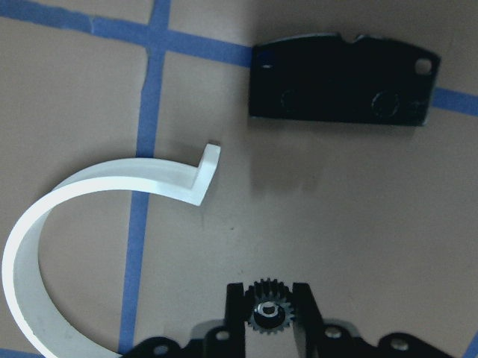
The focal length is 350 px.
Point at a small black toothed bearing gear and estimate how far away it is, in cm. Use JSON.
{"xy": [271, 309], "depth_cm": 13.8}
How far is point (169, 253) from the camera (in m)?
0.217
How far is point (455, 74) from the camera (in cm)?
17.4
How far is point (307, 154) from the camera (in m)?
0.190
